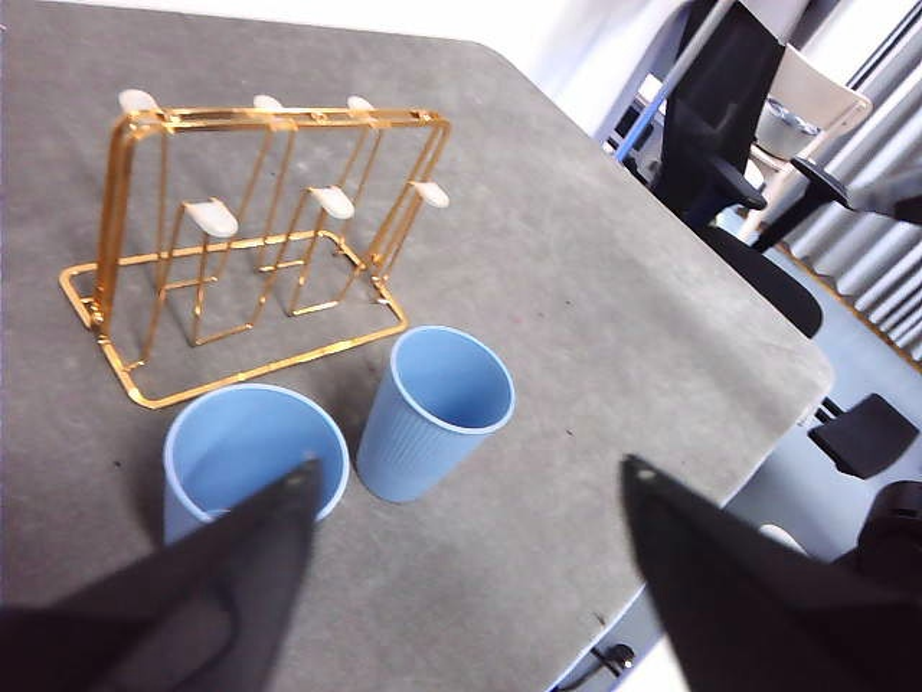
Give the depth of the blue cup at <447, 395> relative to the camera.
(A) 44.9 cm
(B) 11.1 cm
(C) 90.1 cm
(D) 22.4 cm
(A)
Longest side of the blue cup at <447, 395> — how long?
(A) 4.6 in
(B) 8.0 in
(A)
